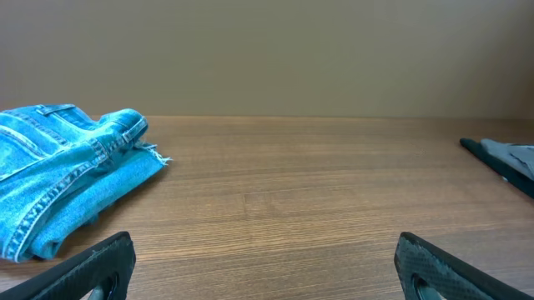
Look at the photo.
Is the jeans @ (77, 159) at a distance of less than 21 inches from the tips of the gripper fingers?
Yes
